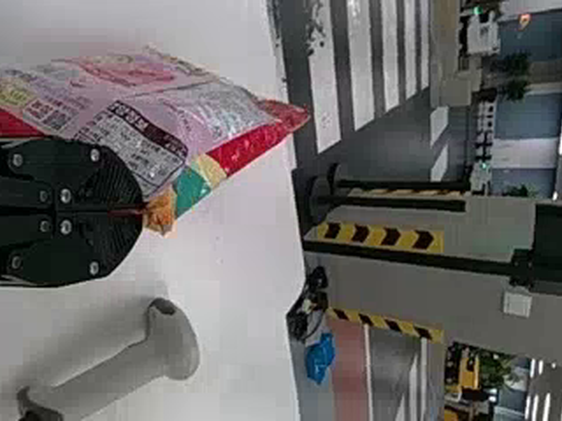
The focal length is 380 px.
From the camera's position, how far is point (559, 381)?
9629 mm

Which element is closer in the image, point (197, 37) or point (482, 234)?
point (197, 37)

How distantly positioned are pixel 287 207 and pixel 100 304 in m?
0.366

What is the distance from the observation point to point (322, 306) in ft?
8.630

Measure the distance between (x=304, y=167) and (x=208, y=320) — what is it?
6.484 ft

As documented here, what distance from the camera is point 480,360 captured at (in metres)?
10.182

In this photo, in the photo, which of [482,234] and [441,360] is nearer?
[482,234]

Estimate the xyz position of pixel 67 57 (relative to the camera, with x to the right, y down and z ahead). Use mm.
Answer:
(-181, -130, 310)

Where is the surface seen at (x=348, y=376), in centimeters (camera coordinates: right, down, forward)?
(61.0, 151.7, 351.4)

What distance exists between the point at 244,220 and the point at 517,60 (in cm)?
1518.5

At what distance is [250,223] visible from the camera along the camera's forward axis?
56.3 cm

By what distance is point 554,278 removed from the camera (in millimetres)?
1294

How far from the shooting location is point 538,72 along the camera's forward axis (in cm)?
1265.7

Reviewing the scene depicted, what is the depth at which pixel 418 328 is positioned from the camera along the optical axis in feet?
8.174

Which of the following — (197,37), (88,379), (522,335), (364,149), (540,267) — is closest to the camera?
(88,379)

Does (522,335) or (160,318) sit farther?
(522,335)

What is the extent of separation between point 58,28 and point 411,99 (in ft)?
16.739

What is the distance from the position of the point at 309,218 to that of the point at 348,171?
754mm

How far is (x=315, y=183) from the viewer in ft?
8.179

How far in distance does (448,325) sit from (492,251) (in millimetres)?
551

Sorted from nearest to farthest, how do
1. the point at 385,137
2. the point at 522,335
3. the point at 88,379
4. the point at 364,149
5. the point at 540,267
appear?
the point at 88,379 < the point at 540,267 < the point at 522,335 < the point at 364,149 < the point at 385,137

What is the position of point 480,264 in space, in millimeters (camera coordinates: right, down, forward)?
(717, 194, 1413)

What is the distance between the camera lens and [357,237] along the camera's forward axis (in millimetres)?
2480
